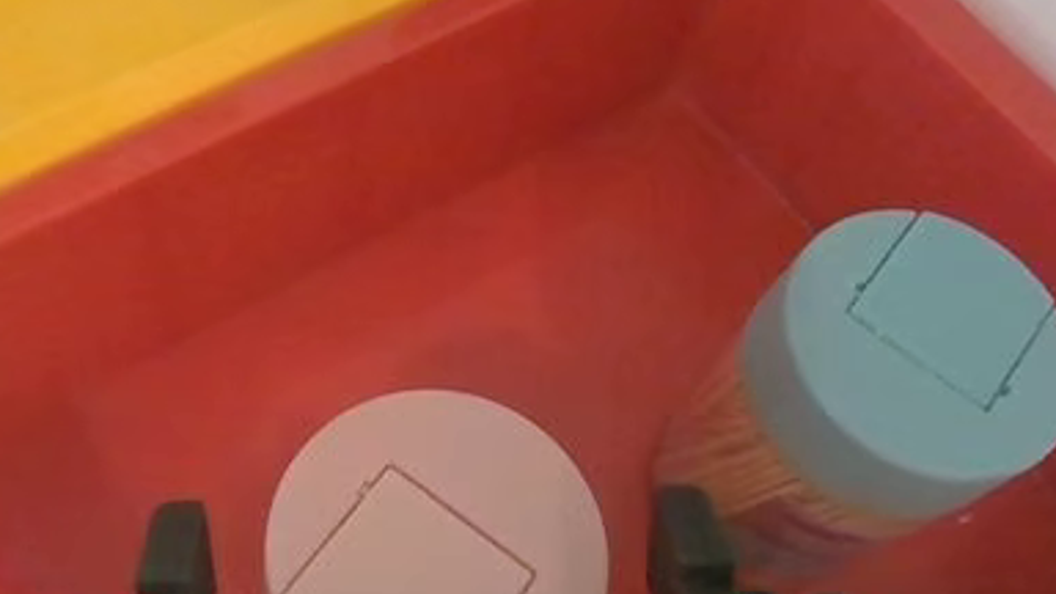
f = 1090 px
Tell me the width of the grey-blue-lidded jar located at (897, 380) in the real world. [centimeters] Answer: Approximately 4.4 centimeters
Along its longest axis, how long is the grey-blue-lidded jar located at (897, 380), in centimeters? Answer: Approximately 7.2 centimeters
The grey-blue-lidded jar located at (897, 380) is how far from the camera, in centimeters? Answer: Approximately 16.9 centimeters
